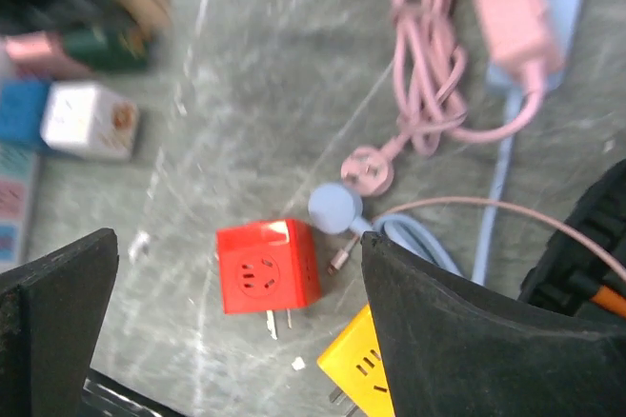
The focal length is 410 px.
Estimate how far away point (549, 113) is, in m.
0.29
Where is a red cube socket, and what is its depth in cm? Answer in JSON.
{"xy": [267, 250], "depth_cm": 28.0}
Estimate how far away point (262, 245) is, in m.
0.28
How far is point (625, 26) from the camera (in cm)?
28.1
